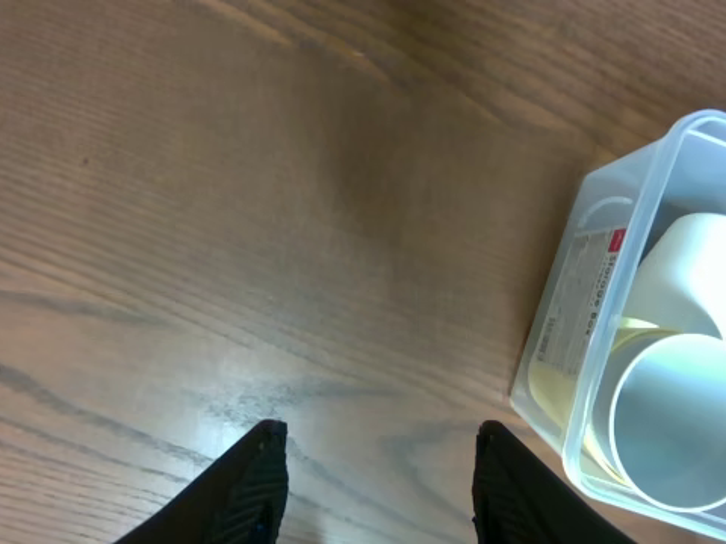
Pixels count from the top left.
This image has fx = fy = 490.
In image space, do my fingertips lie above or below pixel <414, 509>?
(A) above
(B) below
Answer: A
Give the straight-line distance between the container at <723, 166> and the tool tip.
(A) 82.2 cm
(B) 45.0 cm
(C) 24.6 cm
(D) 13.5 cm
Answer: C
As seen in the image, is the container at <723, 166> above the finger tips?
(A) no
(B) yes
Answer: B
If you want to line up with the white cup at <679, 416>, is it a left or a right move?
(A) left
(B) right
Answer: B
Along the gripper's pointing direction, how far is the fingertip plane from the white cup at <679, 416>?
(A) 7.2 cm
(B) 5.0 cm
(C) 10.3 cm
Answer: C
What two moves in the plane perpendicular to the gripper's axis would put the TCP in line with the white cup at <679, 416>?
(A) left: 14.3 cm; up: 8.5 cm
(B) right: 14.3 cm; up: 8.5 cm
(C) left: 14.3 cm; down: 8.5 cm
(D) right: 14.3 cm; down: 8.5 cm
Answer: D
